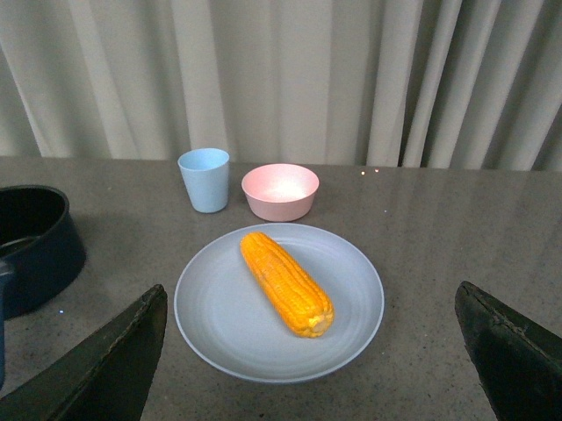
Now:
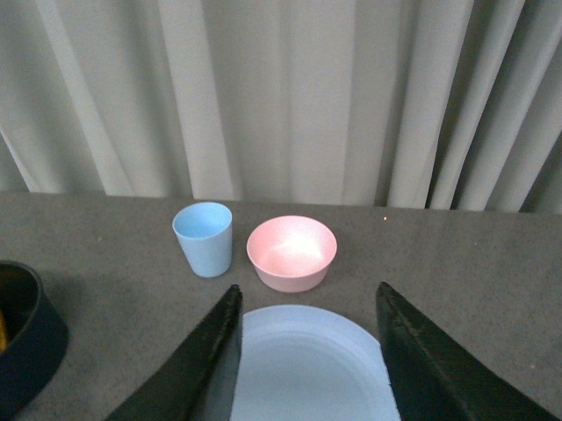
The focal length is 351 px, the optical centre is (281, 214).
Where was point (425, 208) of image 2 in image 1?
[398, 166]
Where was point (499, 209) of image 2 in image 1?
[462, 166]
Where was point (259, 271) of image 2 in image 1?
[251, 200]
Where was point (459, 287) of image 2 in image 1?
[424, 218]
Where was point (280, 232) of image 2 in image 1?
[271, 176]
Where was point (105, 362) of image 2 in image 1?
[120, 270]
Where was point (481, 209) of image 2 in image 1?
[446, 167]
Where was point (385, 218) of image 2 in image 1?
[362, 173]
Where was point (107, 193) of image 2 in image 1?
[114, 156]
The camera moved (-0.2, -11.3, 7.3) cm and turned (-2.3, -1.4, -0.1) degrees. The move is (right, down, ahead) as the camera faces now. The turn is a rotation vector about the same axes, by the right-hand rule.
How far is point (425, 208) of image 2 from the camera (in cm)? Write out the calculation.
Match in image 1: (398, 166)
Lens distortion: small
Corrected for the turn = (398, 166) rotated by (2.3, 1.4, 0.1) degrees = (408, 151)
Disparity in y = 151 - 208 = -57 px
Pixels from centre = 151 - 214 = -63 px
Depth = (focal length × move down - pixels from centre × move ahead) / disparity = (351 × (-11.3) - (-63) × 7.3) / (-57) = (-3966.3 - (-459.9)) / (-57) = -3506.4 / (-57) = 61.5 cm
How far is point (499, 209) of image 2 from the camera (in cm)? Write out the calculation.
Match in image 1: (462, 166)
Lens distortion: small
Corrected for the turn = (462, 166) rotated by (2.3, 1.4, 0.1) degrees = (474, 151)
Disparity in y = 151 - 209 = -58 px
Pixels from centre = 151 - 214 = -63 px
Depth = (focal length × move down - pixels from centre × move ahead) / disparity = (351 × (-11.3) - (-63) × 7.3) / (-58) = (-3966.3 - (-459.9)) / (-58) = -3506.4 / (-58) = 60.5 cm
